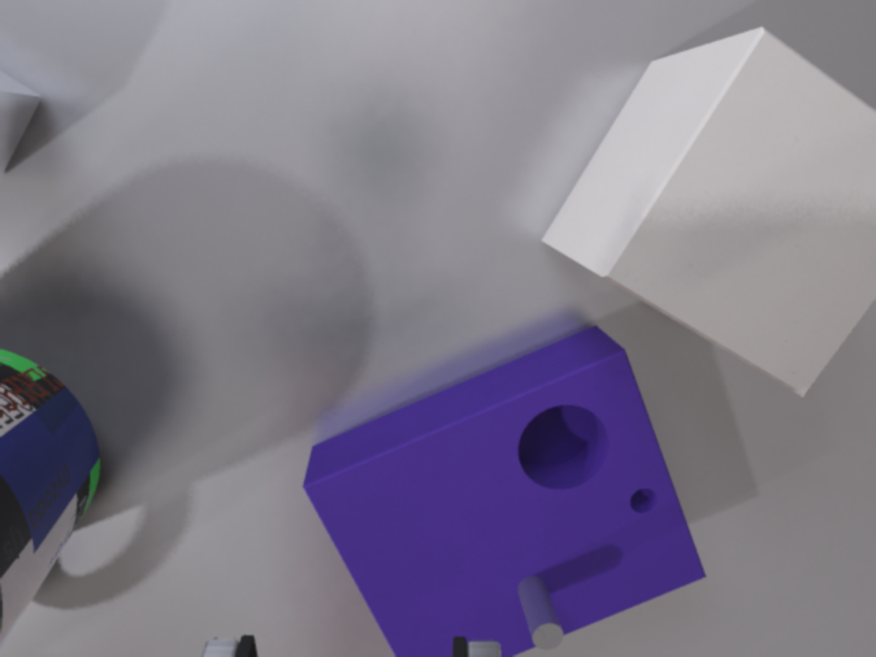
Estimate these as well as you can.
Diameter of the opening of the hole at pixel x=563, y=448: 0.023 metres
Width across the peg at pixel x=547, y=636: 0.008 metres
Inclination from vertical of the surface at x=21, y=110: 0 deg
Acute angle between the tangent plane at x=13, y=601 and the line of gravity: 3 deg
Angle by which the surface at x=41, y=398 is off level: 84 deg
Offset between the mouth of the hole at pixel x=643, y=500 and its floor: 0.004 metres
